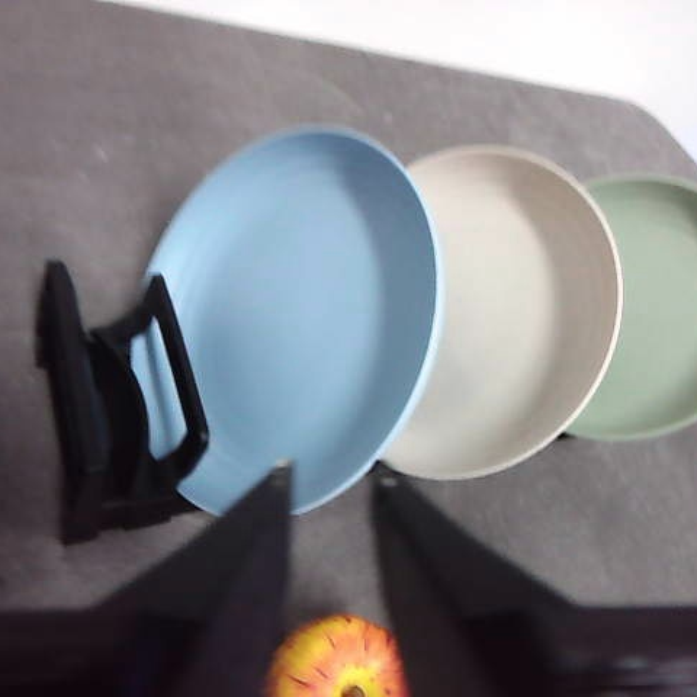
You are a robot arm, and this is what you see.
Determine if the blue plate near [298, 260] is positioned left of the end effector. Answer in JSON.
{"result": true}
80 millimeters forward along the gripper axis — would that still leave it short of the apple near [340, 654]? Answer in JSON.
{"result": true}
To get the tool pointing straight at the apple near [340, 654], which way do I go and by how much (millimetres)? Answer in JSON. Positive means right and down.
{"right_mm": 3, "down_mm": 152}
